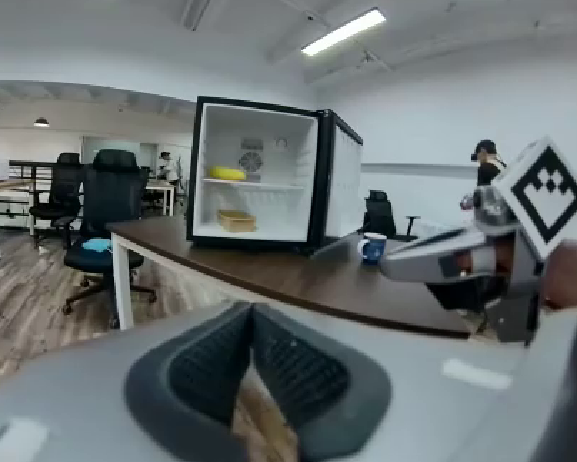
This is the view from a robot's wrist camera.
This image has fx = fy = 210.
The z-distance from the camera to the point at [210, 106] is 2 feet.
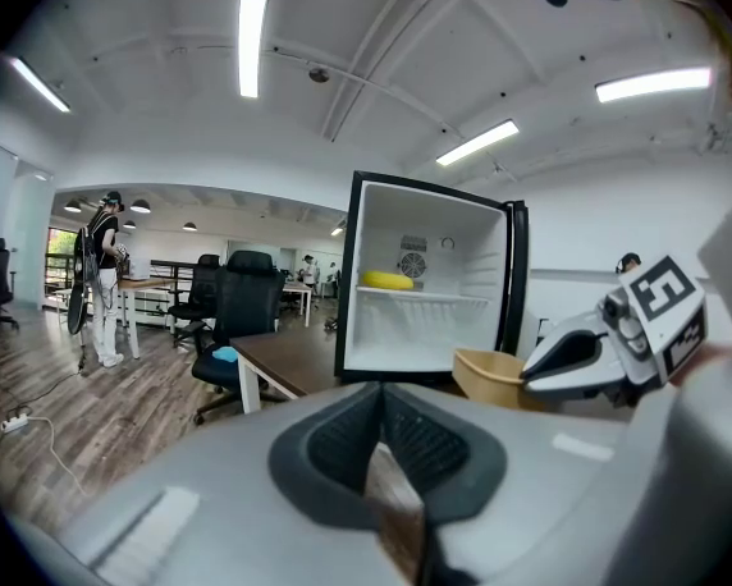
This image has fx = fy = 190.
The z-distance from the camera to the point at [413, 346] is 2 feet.
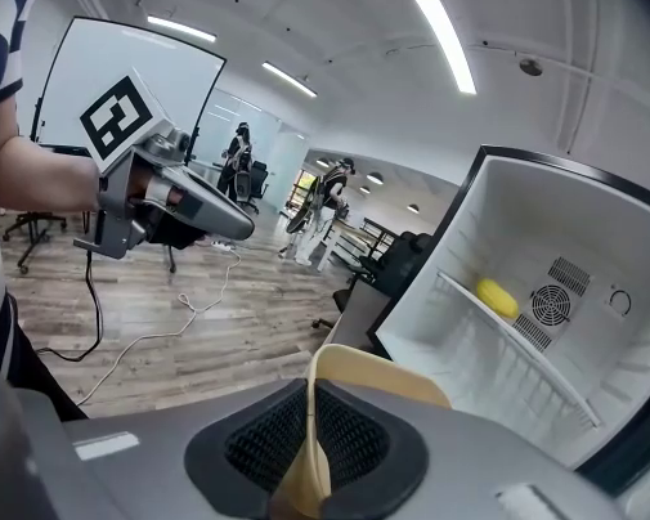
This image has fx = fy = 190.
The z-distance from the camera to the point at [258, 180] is 14 feet.
